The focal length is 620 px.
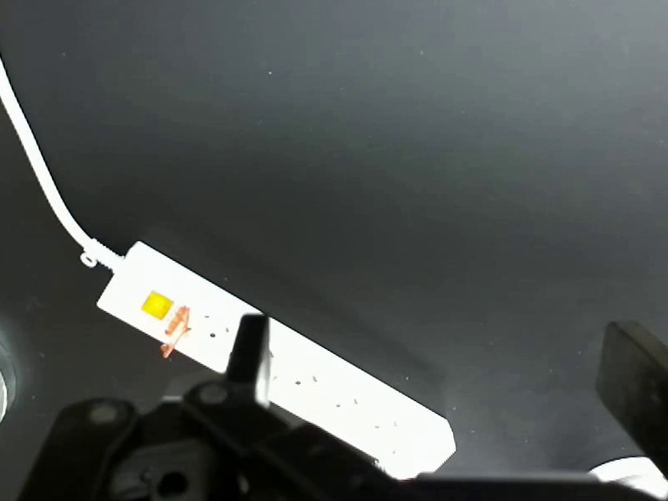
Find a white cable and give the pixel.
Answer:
[9, 101]

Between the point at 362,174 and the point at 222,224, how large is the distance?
0.117 metres

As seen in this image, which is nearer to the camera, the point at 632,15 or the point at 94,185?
the point at 632,15

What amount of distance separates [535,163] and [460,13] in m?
0.125

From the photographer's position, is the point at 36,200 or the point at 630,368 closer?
the point at 630,368

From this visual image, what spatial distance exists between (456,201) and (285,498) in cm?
41.6

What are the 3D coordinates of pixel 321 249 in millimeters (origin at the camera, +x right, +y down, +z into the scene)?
(-10, 0, 498)

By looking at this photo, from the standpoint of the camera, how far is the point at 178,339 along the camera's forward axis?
1.574 ft

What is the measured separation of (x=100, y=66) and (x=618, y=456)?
1.860 ft

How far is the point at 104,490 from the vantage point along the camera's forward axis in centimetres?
8.8

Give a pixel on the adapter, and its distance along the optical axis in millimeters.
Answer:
[320, 389], 519 millimeters

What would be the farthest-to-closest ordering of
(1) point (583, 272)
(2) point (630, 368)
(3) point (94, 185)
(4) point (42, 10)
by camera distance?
(1) point (583, 272) → (3) point (94, 185) → (4) point (42, 10) → (2) point (630, 368)

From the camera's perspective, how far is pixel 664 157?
1.548 feet

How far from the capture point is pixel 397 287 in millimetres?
513

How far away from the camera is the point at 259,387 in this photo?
130 millimetres

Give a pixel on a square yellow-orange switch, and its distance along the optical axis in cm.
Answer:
(156, 305), 47.2 cm

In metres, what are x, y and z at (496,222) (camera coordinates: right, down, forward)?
(0.129, -0.022, 0.492)

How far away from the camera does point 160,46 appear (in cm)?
43.3

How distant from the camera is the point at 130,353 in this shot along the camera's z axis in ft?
1.744

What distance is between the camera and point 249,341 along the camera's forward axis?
0.140 m
